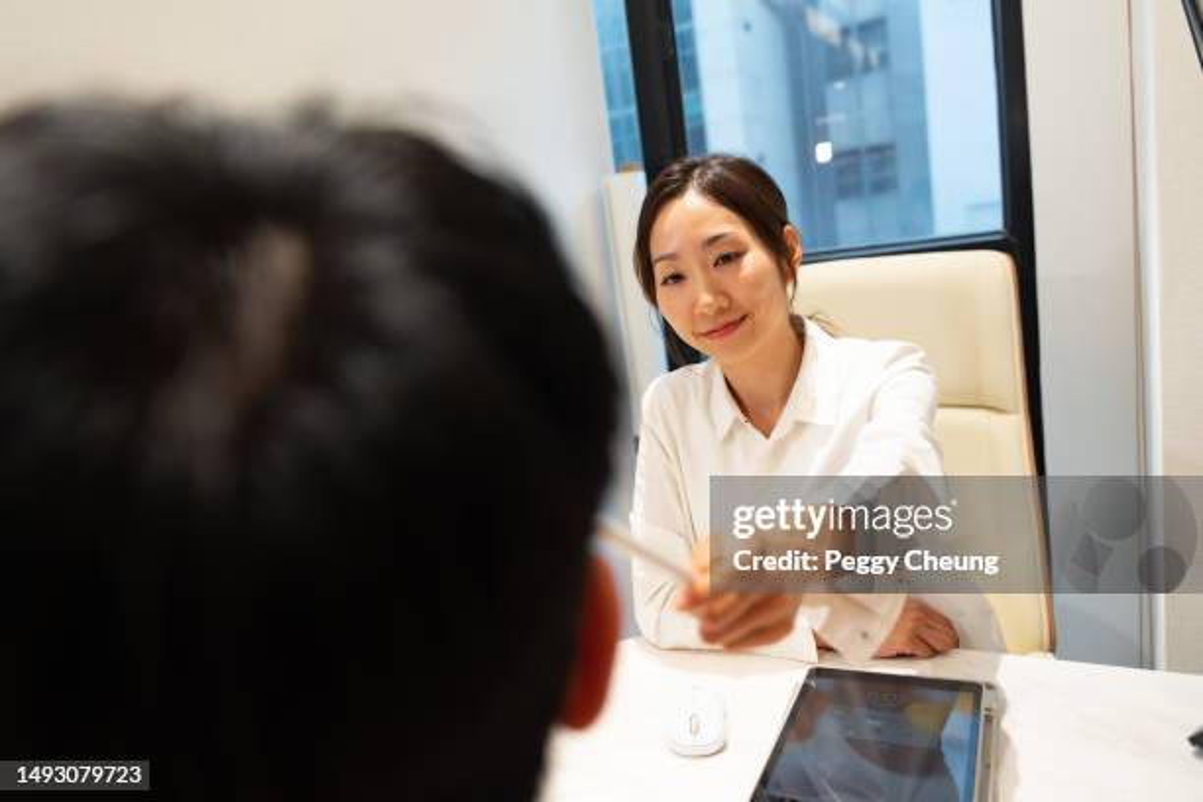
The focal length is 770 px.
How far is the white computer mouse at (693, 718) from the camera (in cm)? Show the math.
Endpoints: (697, 686), (697, 758)
Physical size: about 8.3 cm
Size in pixels = 758 - 686 = 72 px
Distance = focal length * physical size / size in pixels = 770 * 8.3 / 72 = 88.8 cm
